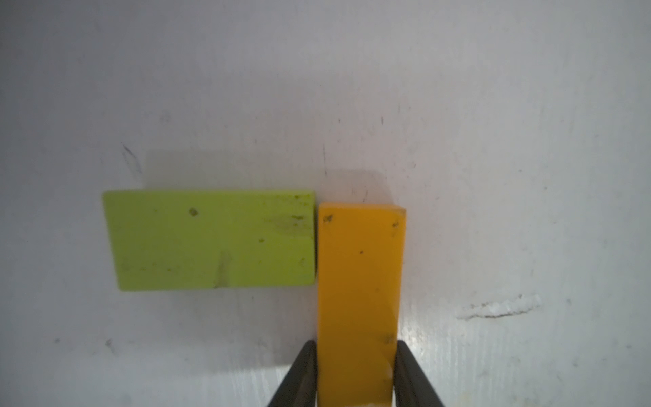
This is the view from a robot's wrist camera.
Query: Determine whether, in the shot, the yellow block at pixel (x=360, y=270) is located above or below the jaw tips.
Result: The yellow block at pixel (x=360, y=270) appears above the jaw tips in the shot.
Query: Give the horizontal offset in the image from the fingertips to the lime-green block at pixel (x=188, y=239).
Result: Something like 47 millimetres left.
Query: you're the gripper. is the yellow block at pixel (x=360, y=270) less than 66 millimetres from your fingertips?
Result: yep
